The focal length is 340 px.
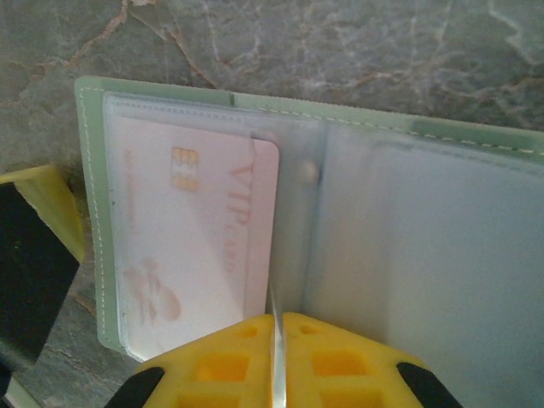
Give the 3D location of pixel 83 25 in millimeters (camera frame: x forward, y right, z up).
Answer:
(112, -64, 60)

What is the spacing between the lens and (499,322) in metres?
0.068

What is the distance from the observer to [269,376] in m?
0.062

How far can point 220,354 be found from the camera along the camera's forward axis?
7.1cm

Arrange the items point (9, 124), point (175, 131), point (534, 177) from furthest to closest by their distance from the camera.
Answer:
1. point (9, 124)
2. point (175, 131)
3. point (534, 177)

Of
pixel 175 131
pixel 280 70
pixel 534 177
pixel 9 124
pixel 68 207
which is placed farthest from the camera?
pixel 9 124

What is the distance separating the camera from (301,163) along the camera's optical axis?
0.273 ft

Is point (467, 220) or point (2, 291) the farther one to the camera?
point (2, 291)

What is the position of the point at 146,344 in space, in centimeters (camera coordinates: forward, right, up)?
(13.3, -4.9, -5.5)

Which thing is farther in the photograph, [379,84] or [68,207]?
[68,207]

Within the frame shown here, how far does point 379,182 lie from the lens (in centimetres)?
7.4

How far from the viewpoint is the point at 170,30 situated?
3.70 inches

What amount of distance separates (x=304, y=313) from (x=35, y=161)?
137mm

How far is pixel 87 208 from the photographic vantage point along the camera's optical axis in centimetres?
13.6

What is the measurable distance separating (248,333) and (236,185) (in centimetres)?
3.9

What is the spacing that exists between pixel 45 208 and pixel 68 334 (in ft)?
0.324

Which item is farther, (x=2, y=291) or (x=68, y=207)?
(x=68, y=207)

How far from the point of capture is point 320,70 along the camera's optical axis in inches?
2.96

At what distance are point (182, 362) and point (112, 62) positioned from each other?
9.5 cm

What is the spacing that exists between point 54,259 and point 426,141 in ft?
0.384

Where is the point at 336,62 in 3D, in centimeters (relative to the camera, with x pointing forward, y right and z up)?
(7.3, 1.4, 3.1)

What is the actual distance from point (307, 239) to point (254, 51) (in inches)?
1.93

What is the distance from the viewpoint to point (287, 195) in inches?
3.44
